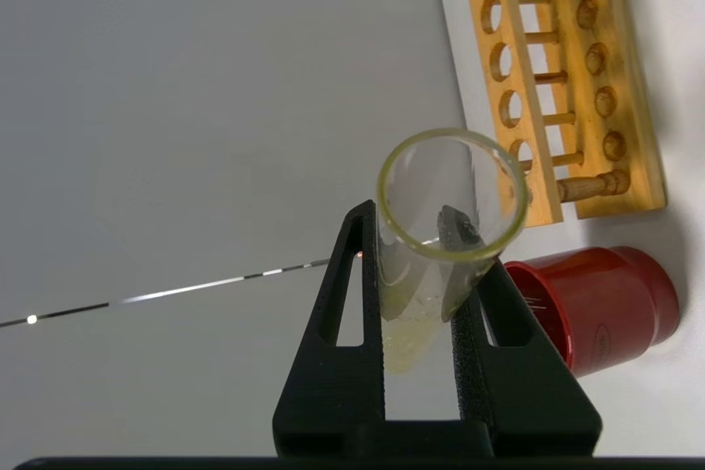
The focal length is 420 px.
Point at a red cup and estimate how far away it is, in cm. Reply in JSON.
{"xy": [598, 291], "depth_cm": 24.8}
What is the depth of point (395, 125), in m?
0.457
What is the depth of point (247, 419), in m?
0.408
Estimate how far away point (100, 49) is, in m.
0.392
